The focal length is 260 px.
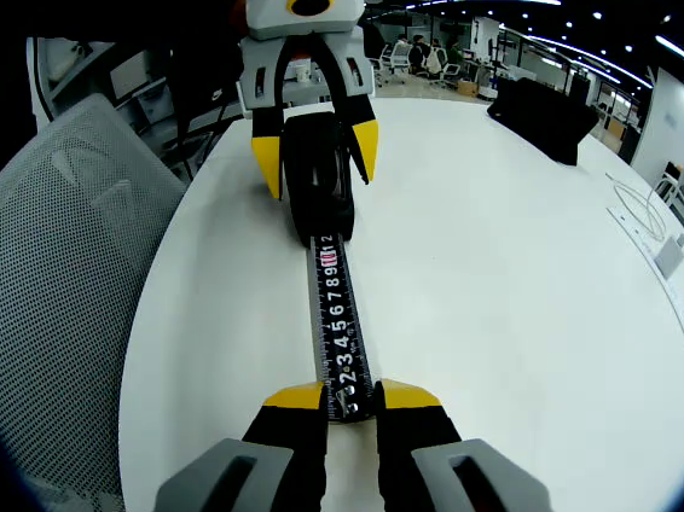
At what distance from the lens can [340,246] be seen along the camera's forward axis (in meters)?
0.176

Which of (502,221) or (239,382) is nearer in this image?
(239,382)

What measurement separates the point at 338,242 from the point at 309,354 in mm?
79

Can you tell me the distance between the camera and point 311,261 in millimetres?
176

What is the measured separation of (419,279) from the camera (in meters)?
0.167

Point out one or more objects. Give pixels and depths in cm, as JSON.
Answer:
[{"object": "black tape measure case", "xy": [314, 181], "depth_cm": 15.7}]

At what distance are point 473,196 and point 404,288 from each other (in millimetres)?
139

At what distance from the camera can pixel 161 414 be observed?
107 mm

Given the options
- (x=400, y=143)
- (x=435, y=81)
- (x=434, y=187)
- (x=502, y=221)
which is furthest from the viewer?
(x=435, y=81)

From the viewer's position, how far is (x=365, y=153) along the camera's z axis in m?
0.180

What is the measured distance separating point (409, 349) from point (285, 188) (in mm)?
191

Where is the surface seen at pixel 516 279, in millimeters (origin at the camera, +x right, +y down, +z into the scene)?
(131, 17, 160)

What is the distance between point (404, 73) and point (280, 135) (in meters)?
5.128

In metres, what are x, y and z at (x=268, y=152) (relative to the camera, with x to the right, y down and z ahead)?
(-0.051, -0.072, 0.164)

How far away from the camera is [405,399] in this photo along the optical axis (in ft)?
0.268

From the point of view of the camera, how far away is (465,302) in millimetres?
152

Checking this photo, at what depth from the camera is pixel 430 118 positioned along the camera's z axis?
1.285 feet

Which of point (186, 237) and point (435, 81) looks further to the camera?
point (435, 81)
